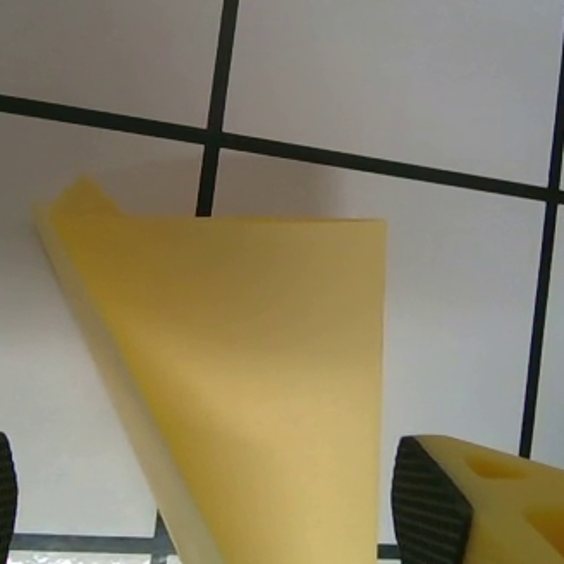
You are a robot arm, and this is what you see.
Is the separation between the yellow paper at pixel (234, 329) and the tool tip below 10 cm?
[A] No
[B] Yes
B
